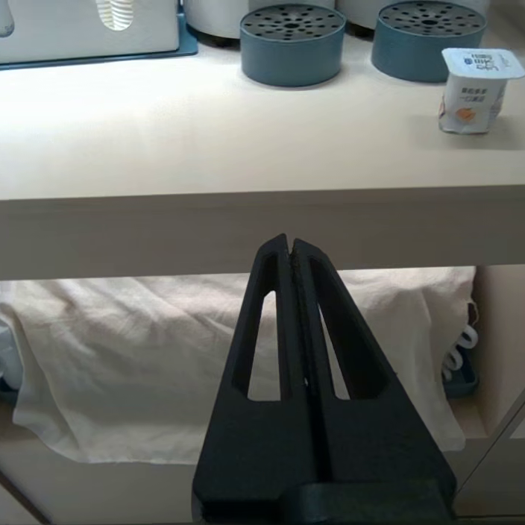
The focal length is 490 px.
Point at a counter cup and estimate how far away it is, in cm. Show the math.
Pixel: (476, 89)
Edge pixels: (480, 134), (484, 49)
Apparent span = √((484 - 480)² + (134 - 49)²) = 85 px
Real span ≈ 7.4 cm
Depth = focal length · real span / apparent span = 490 · 7.4 / 85 = 42.7 cm
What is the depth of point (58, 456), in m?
0.796
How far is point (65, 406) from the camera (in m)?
0.779
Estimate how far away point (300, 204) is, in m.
0.412
